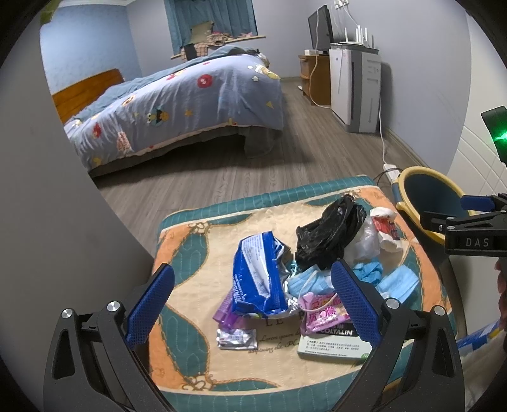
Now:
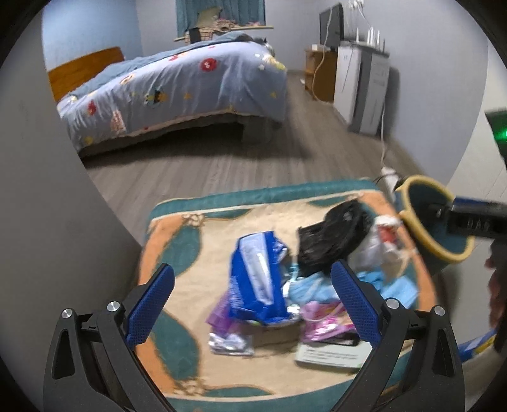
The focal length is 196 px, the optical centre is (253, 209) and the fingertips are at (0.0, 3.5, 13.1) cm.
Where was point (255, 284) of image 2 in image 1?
[257, 280]
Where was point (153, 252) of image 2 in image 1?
[164, 260]
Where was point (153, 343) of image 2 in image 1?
[164, 342]
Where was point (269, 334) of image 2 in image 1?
[272, 328]
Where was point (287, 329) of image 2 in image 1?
[288, 322]
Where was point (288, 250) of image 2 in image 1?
[287, 248]
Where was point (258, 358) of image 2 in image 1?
[262, 352]
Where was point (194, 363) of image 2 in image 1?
[202, 359]
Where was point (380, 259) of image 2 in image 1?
[377, 250]
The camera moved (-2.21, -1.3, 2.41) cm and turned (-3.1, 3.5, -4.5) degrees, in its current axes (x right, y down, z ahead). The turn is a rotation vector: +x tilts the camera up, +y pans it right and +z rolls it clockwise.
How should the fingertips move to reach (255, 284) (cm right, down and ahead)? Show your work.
In image 1: (257, 280)
Lens distortion: small
Corrected for the turn = (257, 280) rotated by (3.1, -3.5, 4.5) degrees = (240, 268)
Shift in y = 268 - 284 = -16 px
Pixels from centre = 268 - 209 = 59 px
Depth = (focal length * move down - pixels from centre * move ahead) / shift = (196 * (-1.3) - 59 * 2.41) / (-16) = (-254.8 - 142.19) / (-16) = -396.99 / (-16) = 24.8 cm
Right of the camera ~ 0.3 cm
Down from the camera ~ 10.0 cm
From the fingertips = (right, down, depth) - fingertips = (0.3, 10.0, 24.8) - (0.0, 3.5, 13.1) = (0.3, 6.5, 11.7) cm
Between the fingers? no
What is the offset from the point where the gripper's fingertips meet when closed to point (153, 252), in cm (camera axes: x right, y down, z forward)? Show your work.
In image 1: (164, 260)
Lens distortion: too large to triangulate
Depth by eye ~ 31.7 cm
Right of the camera ~ -18.2 cm
Down from the camera ~ 7.9 cm
From the fingertips = (right, down, depth) - fingertips = (-18.2, 7.9, 31.7) - (0.0, 3.5, 13.1) = (-18.2, 4.4, 18.6) cm
Between the fingers? no
